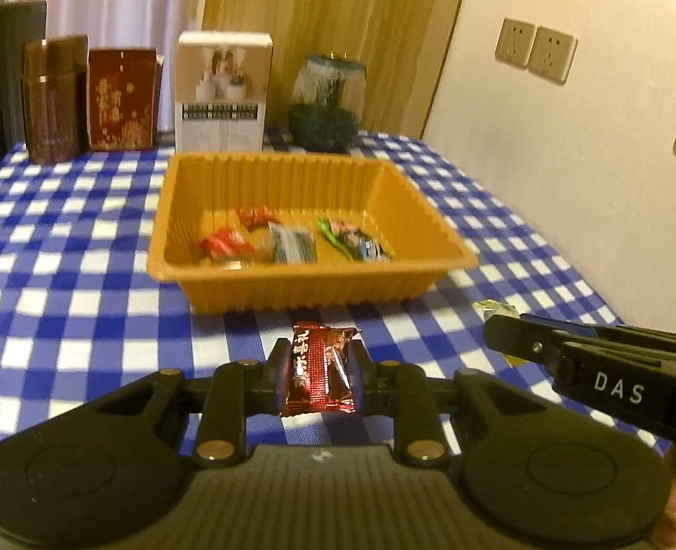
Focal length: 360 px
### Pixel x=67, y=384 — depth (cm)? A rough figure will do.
19cm

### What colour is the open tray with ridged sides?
The tray is orange-yellow.

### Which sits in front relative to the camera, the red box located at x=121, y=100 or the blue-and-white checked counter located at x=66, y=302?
the blue-and-white checked counter

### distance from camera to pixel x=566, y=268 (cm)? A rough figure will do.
48cm

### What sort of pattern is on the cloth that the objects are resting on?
The cloth has a blue and white checked pattern.

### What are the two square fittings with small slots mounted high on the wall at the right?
They are electrical wall sockets.

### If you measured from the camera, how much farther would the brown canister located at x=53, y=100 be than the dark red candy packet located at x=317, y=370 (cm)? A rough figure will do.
20cm

